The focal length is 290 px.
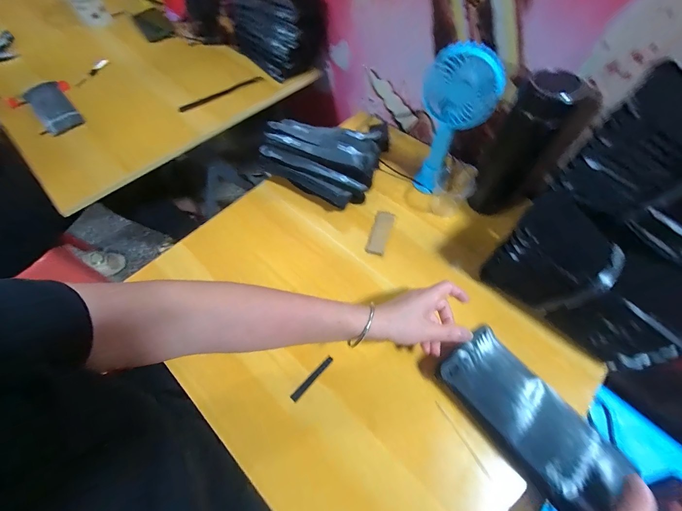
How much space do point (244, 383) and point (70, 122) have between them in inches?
29.68

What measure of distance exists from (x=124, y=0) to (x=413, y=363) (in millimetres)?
1842

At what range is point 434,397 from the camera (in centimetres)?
36.6

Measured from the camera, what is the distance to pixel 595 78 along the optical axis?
39.1cm

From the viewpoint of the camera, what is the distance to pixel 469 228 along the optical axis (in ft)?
1.615

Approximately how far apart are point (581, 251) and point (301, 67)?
0.672 meters

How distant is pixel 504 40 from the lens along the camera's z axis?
1.419 ft

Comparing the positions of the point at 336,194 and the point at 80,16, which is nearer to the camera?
the point at 336,194

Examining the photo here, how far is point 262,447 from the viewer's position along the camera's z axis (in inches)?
13.56

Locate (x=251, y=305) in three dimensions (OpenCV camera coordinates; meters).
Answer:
(-0.097, 0.054, 0.312)

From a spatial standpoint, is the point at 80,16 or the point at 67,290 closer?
the point at 67,290

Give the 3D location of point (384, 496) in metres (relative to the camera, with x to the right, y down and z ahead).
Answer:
(0.048, 0.266, 0.319)

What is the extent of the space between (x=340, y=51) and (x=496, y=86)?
415 millimetres

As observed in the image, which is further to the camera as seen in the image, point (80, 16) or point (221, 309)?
point (80, 16)

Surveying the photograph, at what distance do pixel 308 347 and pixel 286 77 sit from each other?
64.3cm

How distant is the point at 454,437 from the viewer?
0.345 metres

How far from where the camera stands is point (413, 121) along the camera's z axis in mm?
632

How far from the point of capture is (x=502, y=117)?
1.498ft

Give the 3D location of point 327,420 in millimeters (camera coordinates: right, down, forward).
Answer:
(-17, 206, 360)

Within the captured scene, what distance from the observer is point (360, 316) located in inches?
12.77

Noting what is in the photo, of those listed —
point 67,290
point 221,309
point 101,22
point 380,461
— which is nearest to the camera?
point 67,290

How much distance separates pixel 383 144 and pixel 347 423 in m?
0.501

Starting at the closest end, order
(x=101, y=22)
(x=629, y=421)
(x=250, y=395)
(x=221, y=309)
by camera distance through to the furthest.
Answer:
(x=221, y=309) < (x=250, y=395) < (x=629, y=421) < (x=101, y=22)
